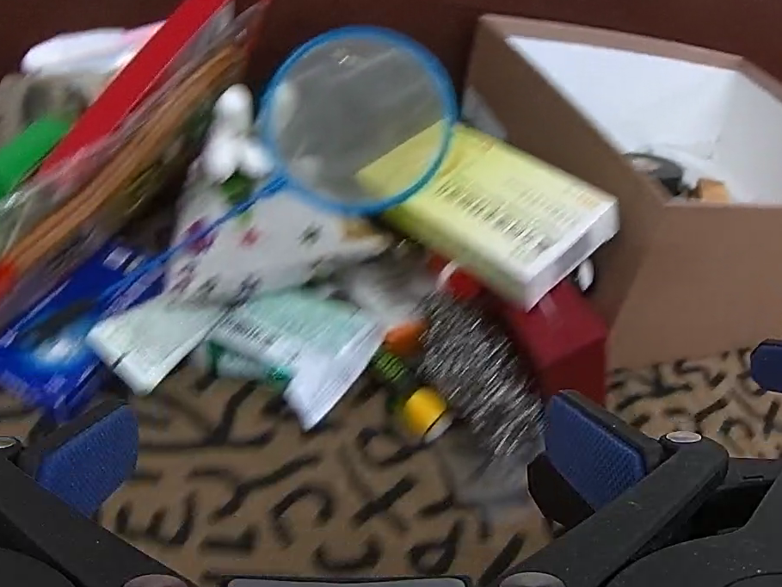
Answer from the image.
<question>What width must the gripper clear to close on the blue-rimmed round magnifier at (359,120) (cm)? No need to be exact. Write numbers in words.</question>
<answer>Ten centimetres</answer>
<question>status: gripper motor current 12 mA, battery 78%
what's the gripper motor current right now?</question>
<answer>the gripper motor current is 12 mA.</answer>
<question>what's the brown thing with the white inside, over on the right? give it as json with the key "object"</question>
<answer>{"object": "cardboard box"}</answer>
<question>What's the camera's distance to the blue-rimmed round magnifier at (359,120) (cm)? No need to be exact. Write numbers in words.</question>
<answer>Thirty-four centimetres</answer>
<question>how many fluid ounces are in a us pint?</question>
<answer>there are 16 us fluid ounces in a us pint.</answer>
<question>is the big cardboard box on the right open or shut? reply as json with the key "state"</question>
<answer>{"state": "open"}</answer>
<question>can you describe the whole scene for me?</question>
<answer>a cluttered pile of household bits, including a yellow box, some tubes and packets, and a round thing with a blue rim, sits on a tan surface with dark letter-like markings. an open cardboard box stands on the right, and a gripper with blue pads reaches in from the bottom. the picture is a bit blurry.</answer>
